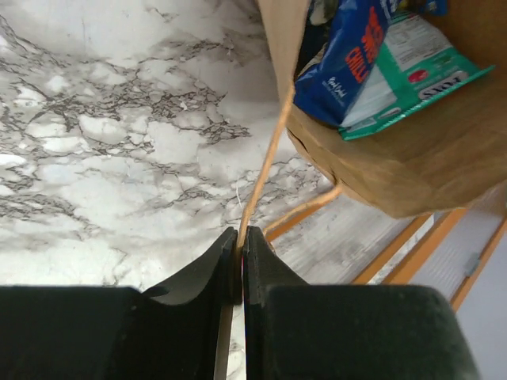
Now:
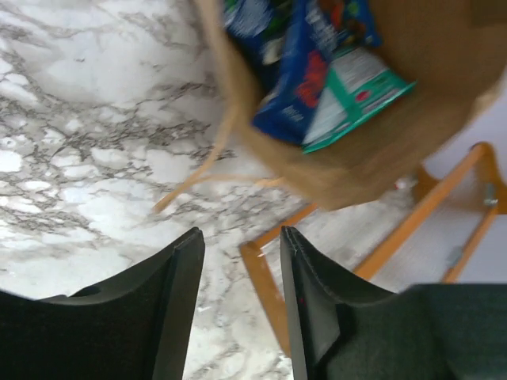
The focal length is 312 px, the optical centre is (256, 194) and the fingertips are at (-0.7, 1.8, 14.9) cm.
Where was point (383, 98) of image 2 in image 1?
[445, 81]
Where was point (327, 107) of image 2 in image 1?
[373, 85]
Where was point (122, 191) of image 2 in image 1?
[116, 171]
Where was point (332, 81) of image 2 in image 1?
[381, 53]
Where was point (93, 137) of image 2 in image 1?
[83, 101]
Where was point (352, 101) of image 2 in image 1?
[403, 82]
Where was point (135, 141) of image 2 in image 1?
[135, 110]
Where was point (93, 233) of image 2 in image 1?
[80, 222]
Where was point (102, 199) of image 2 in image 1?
[91, 180]
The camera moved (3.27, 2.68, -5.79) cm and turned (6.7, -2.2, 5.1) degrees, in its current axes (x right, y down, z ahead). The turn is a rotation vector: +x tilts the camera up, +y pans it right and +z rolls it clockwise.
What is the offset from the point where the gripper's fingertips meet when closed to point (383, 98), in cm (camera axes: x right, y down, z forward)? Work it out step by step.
Match in image 1: (445, 81)
Lens distortion: small
With the camera's turn undone = (445, 81) rotated by (-6.7, 2.2, -5.1) degrees = (445, 102)
Disparity in x = 445 - 383 = 62 px
Pixels from centre = 445 - 256 = 189 px
Depth = (focal length × move right - pixels from centre × move ahead) / disparity = (312 × 3.27 - 189 × (-5.79)) / 62 = (1020.24 - (-1094.31)) / 62 = 2114.55 / 62 = 34.1 cm
Right of the camera ≈ 14.0 cm
Down from the camera ≈ -10.5 cm
Offset = (right, down, depth) - fingertips = (14.0, -10.5, 34.1) - (-0.7, 1.8, 14.9) = (14.7, -12.3, 19.2) cm
Between the fingers? no
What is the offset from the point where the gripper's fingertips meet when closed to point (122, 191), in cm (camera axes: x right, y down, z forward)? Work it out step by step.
Match in image 1: (116, 171)
Lens distortion: small
With the camera's turn undone = (116, 171) rotated by (-6.7, 2.2, -5.1) degrees = (130, 219)
Disparity in y = 219 - 191 = 28 px
Pixels from centre = 219 - 194 = 25 px
Depth = (focal length × move down - pixels from centre × move ahead) / disparity = (312 × 2.68 - 25 × (-5.79)) / 28 = (836.16 - (-144.75)) / 28 = 980.91 / 28 = 35.0 cm
Right of the camera ≈ -15.2 cm
Down from the camera ≈ -0.3 cm
Offset = (right, down, depth) - fingertips = (-15.2, -0.3, 35.0) - (-0.7, 1.8, 14.9) = (-14.5, -2.1, 20.1) cm
Between the fingers? no
